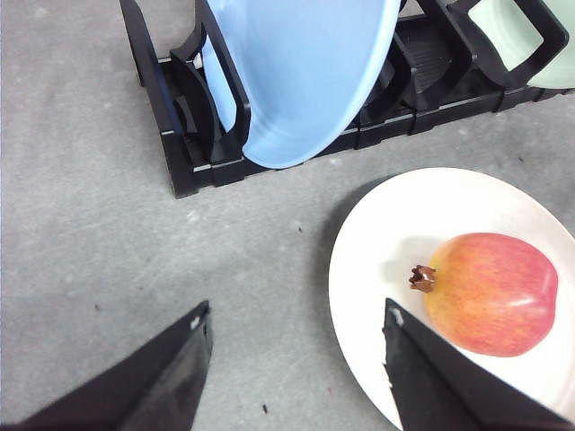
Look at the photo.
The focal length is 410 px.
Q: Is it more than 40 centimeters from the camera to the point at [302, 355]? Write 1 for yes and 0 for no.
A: 0
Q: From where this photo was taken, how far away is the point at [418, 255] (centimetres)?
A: 31.8
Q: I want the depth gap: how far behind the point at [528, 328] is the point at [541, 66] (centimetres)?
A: 12.9
